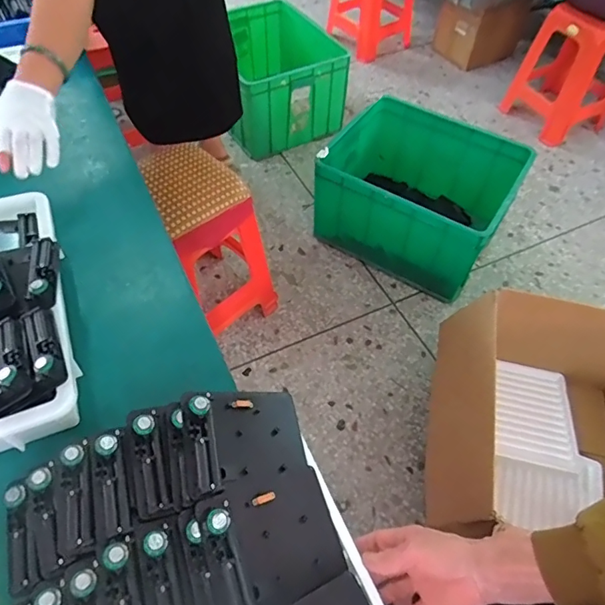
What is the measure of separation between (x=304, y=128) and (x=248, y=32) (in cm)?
71.3

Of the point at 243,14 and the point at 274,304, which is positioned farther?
the point at 243,14

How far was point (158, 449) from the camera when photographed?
0.48 m

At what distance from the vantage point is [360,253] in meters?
1.80

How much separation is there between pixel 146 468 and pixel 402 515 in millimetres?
981

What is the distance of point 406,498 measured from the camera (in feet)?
4.20

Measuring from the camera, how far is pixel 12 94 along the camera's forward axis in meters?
0.75

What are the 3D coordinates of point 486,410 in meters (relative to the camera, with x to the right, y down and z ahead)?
(0.385, 0.227, 0.983)

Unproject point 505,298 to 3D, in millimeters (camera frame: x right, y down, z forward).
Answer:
(526, -11, 1215)

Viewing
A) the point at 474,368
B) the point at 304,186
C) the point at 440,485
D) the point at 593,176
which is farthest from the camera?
the point at 593,176

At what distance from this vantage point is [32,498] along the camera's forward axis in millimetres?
467

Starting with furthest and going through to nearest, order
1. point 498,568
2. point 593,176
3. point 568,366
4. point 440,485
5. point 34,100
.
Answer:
point 593,176 > point 568,366 > point 440,485 > point 34,100 > point 498,568

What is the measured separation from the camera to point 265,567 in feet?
1.43

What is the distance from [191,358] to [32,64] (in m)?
0.56

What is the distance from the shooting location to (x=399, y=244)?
1.66 m

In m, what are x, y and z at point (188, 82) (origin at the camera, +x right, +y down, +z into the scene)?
(-0.318, -0.612, 1.318)

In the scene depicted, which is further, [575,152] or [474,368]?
[575,152]

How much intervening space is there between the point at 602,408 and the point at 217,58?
1522mm

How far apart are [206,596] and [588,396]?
1381 millimetres

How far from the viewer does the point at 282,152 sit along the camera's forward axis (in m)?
2.23

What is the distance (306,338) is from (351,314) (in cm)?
19.3

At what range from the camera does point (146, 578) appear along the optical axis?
0.41m
